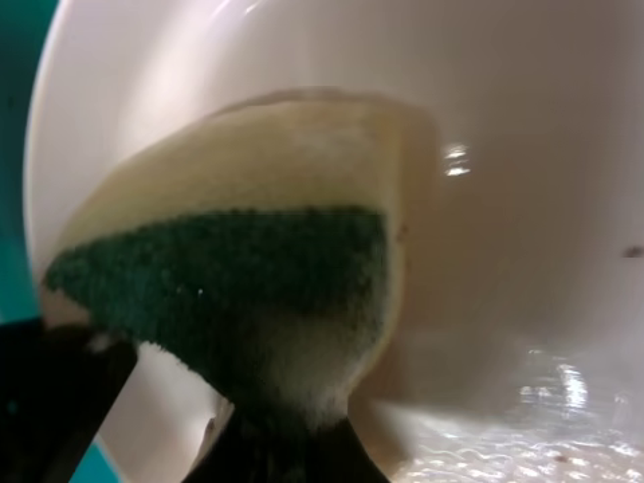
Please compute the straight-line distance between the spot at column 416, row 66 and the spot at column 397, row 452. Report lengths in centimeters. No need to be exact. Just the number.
9
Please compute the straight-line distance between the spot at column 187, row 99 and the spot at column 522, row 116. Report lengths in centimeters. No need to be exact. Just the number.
7
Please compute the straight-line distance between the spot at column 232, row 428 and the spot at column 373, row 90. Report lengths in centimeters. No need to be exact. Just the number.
6
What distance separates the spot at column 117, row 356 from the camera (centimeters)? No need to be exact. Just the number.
10
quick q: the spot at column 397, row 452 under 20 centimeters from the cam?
yep
